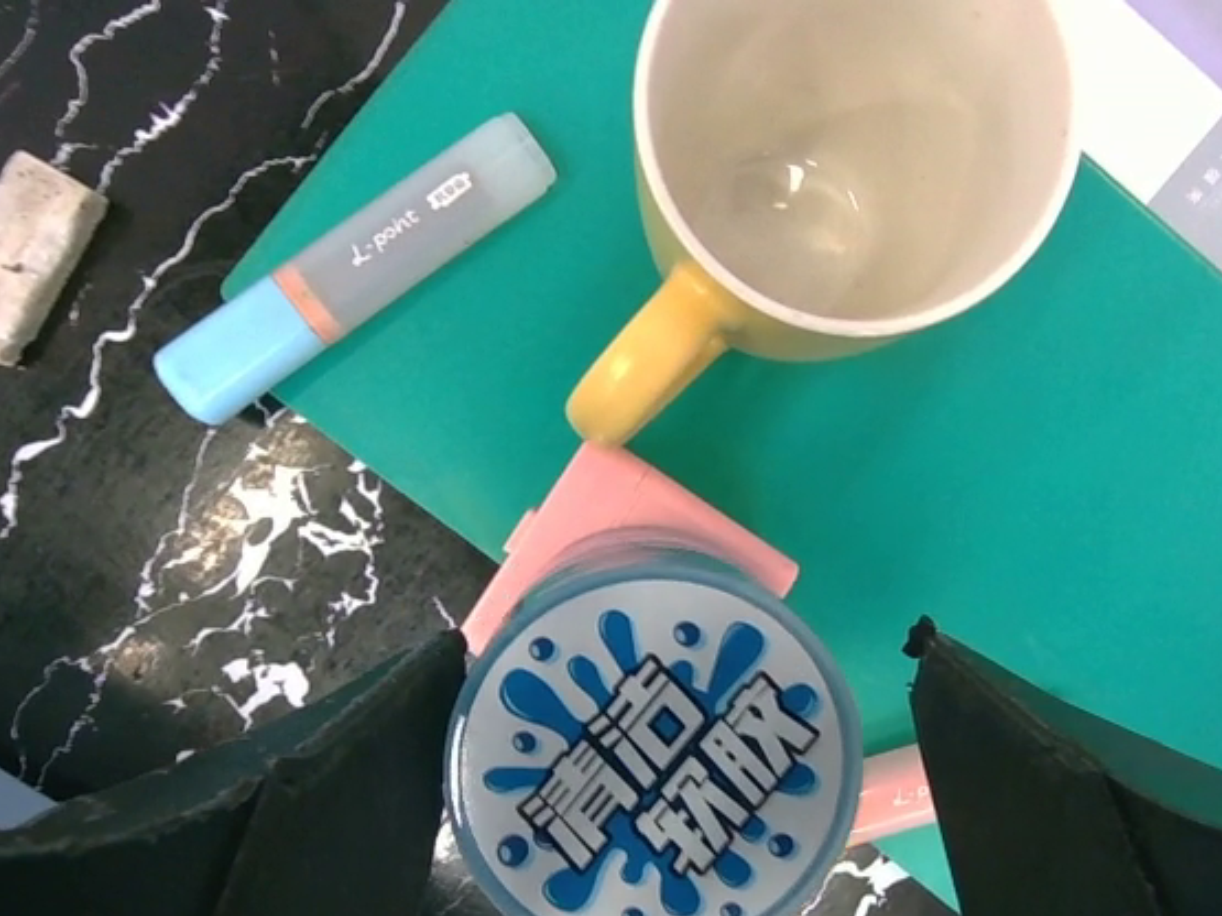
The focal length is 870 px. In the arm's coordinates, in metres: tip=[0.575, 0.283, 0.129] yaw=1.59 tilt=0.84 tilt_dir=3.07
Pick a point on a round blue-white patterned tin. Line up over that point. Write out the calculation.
Round blue-white patterned tin: at (655, 760)
Spot straight below the gripper: (685, 650)
Offset right in the picture: about -0.006 m
Offset up in the picture: about -0.013 m
Picture right, in the arm's axes = (cos(yaw), sin(yaw)) = (cos(1.59), sin(1.59)) = (-0.019, 1.000)
Picture up, in the arm's axes = (-sin(yaw), cos(yaw)) = (-1.000, -0.019)
Move = offset right * picture right + offset up * picture up = -0.006 * (-0.019, 1.000) + (-0.013) * (-1.000, -0.019) = (0.013, -0.006) m
Target = tip + move = (0.575, 0.283) + (0.013, -0.006) = (0.588, 0.277) m
Distance to move = sqrt(0.013^2 + (-0.006)^2) = 0.014 m
Lined up to begin with (within 0.02 m)? 0.014 < 0.02, so yes
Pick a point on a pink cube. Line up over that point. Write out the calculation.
Pink cube: at (624, 518)
Spot straight below the gripper: (685, 650)
Offset right in the picture: about -0.010 m
Offset up in the picture: about 0.022 m
Picture right, in the arm's axes = (cos(yaw), sin(yaw)) = (cos(1.59), sin(1.59)) = (-0.019, 1.000)
Picture up, in the arm's axes = (-sin(yaw), cos(yaw)) = (-1.000, -0.019)
Move = offset right * picture right + offset up * picture up = -0.010 * (-0.019, 1.000) + 0.022 * (-1.000, -0.019) = (-0.022, -0.010) m
Target = tip + move = (0.575, 0.283) + (-0.022, -0.010) = (0.553, 0.273) m
Distance to move = sqrt((-0.022)^2 + (-0.010)^2) = 0.024 m
Lined up to begin with (within 0.02 m)? 0.024 >= 0.02, so no
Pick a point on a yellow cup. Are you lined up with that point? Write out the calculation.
Yellow cup: at (853, 179)
Spot straight below the gripper: (685, 650)
Offset right in the picture: about 0.055 m
Offset up in the picture: about 0.115 m
Picture right, in the arm's axes = (cos(yaw), sin(yaw)) = (cos(1.59), sin(1.59)) = (-0.019, 1.000)
Picture up, in the arm's axes = (-sin(yaw), cos(yaw)) = (-1.000, -0.019)
Move = offset right * picture right + offset up * picture up = 0.055 * (-0.019, 1.000) + 0.115 * (-1.000, -0.019) = (-0.116, 0.053) m
Target = tip + move = (0.575, 0.283) + (-0.116, 0.053) = (0.459, 0.336) m
Distance to move = sqrt((-0.116)^2 + 0.053^2) = 0.128 m
Lined up (within 0.02 m)? 0.128 >= 0.02, so no
